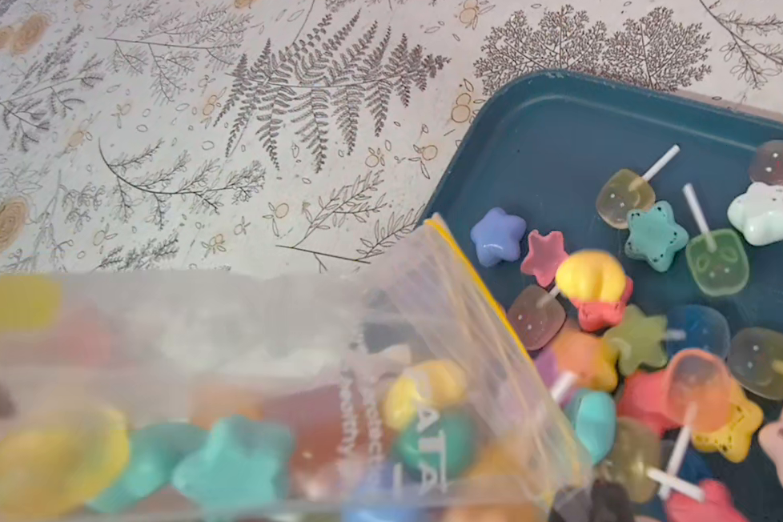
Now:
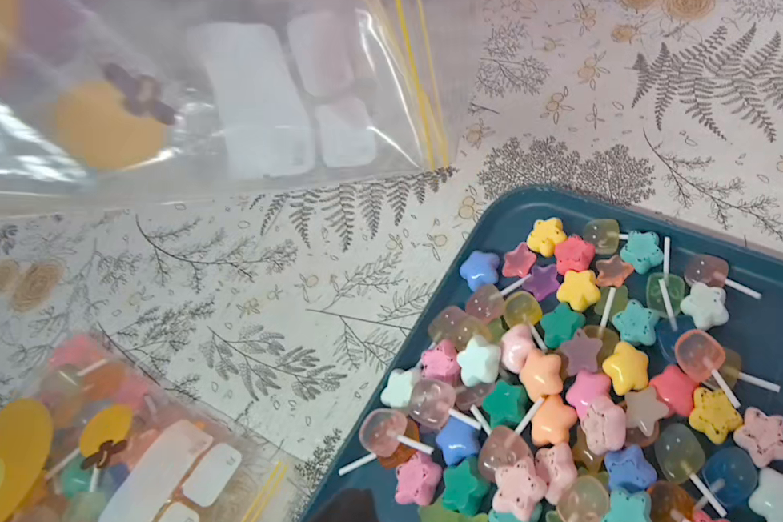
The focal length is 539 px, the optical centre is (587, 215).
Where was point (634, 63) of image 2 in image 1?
out of view
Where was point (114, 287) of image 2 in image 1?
[79, 225]
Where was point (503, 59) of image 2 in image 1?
out of view
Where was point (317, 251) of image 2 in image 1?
[287, 174]
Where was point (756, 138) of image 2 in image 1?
out of view
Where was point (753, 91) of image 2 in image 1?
out of view
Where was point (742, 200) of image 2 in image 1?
out of view
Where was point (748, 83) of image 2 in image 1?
out of view
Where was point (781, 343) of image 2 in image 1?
out of view
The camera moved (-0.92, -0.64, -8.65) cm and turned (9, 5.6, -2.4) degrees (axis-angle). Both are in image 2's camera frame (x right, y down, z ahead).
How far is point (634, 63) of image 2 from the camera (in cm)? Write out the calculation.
Match in image 1: out of view, so can't triangulate
Depth by eye ≈ 39.8 cm
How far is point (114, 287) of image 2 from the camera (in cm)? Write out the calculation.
Match in image 1: (79, 225)
Lens distortion: small
Corrected for the turn = (79, 225) rotated by (-9, -5.6, 2.4) degrees = (-41, 291)
Disparity in x = -41 − 114 = -155 px
Pixels from centre = -41 − 587 = -628 px
Depth = (focal length × move right − pixels from centre × move ahead) ÷ disparity = (539 × (-0.92) − (-628) × (-8.65)) ÷ (-155) = (-495.88 − 5432.2) ÷ (-155) = -5928.08 ÷ (-155) = 38.2 cm
